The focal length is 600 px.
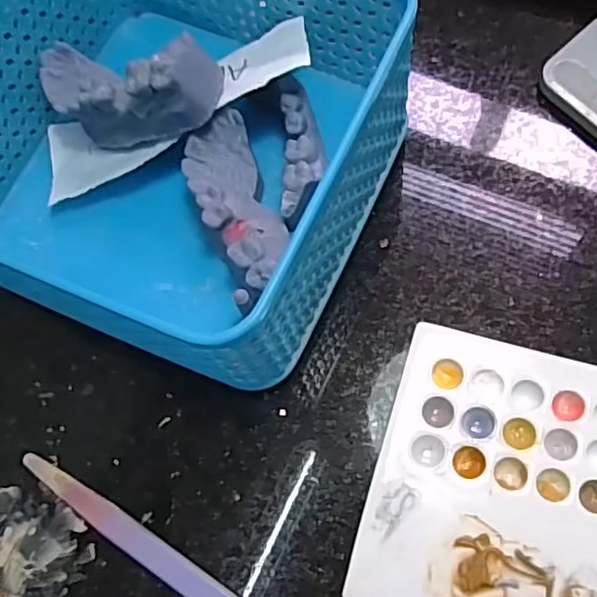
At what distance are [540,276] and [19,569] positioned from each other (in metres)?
0.207

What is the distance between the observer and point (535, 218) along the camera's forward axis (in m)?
0.226

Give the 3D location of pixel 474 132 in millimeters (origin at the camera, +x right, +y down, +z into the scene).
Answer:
(71, -65, 242)

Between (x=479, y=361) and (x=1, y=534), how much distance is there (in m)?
0.172

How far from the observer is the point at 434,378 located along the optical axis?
7.80 inches

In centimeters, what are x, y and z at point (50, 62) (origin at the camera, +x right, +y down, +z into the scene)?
(-8.6, -8.2, 23.6)

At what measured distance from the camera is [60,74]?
23.6 cm

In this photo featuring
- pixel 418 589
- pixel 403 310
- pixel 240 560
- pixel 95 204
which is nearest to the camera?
pixel 418 589

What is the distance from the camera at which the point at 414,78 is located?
251 millimetres

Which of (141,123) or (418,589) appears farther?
(141,123)

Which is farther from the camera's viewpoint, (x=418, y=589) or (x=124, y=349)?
(x=124, y=349)

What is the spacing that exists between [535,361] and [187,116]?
0.462 feet

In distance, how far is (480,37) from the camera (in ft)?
0.848

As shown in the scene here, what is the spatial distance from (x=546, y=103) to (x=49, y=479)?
0.232m

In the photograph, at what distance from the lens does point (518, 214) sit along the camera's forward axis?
22.7 centimetres

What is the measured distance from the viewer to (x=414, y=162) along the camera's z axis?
0.786 feet

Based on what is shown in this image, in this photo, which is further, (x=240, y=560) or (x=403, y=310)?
(x=403, y=310)

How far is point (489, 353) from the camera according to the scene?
0.200 meters

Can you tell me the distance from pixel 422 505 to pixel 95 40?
218 mm

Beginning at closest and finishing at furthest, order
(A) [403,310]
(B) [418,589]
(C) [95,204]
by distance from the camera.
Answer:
1. (B) [418,589]
2. (A) [403,310]
3. (C) [95,204]

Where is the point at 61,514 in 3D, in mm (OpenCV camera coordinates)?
(-80, 74, 209)

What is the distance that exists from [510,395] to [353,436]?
0.055 metres

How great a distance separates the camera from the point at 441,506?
7.17 inches
